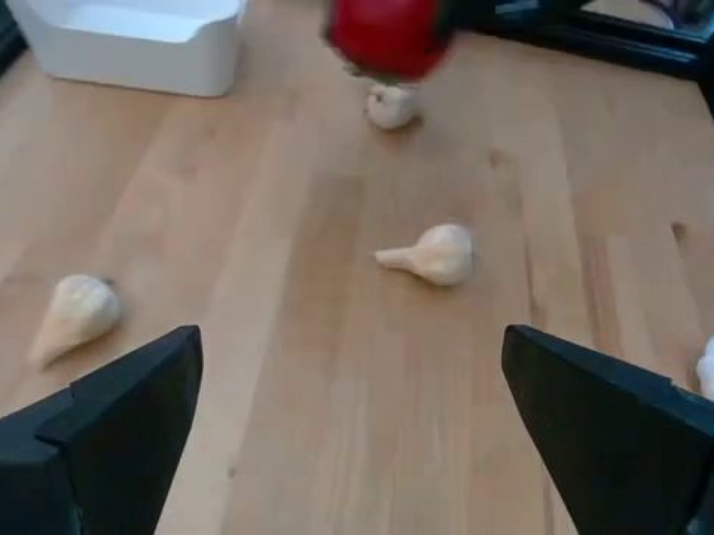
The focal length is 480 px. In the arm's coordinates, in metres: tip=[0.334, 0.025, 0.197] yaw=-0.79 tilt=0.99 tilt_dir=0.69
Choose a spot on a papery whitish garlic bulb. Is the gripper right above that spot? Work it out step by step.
Papery whitish garlic bulb: at (391, 106)
Where the gripper would land: (281, 517)
Gap right in the image ≈ 0.086 m
Gap up in the image ≈ 0.337 m
Image right, in the arm's axes = (cos(yaw), sin(yaw)) = (cos(-0.79), sin(-0.79)) = (0.704, -0.710)
Image up, in the arm's axes = (-sin(yaw), cos(yaw)) = (0.710, 0.704)
Move = gap right × image right + gap up × image up = 0.086 × (0.704, -0.710) + 0.337 × (0.710, 0.704) = (0.300, 0.176) m
Target = tip + move = (0.334, 0.025) + (0.300, 0.176) = (0.634, 0.201) m
Distance to move = √(0.300² + 0.176²) = 0.348 m
Lined up (within 0.02 m)? 0.348 ≥ 0.02, so no
